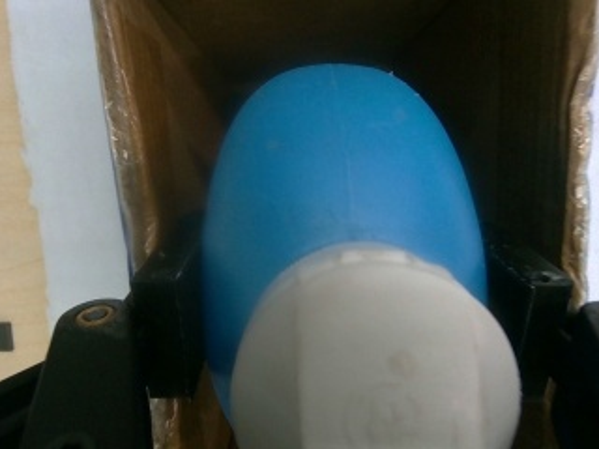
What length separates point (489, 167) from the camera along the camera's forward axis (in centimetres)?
11.8

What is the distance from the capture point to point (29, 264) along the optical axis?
276 mm

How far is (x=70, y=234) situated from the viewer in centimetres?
26.5

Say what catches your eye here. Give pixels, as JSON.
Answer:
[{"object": "blue-and-white bottle", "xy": [345, 232]}]

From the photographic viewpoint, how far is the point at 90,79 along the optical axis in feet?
0.823

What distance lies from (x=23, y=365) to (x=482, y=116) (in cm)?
32.5

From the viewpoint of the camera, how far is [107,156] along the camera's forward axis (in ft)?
0.842

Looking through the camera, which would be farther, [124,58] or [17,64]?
[17,64]

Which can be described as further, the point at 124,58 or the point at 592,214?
the point at 592,214

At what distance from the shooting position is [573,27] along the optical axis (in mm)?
81

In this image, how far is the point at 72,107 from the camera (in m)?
0.254

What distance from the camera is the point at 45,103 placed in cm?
25.4

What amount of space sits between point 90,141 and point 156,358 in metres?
0.222

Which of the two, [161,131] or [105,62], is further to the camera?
[161,131]

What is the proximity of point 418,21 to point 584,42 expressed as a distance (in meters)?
0.082

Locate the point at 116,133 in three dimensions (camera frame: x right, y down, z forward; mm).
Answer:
(-43, -21, 95)

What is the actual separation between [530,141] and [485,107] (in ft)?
0.073

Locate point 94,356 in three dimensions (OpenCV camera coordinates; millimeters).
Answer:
(-32, 20, 62)
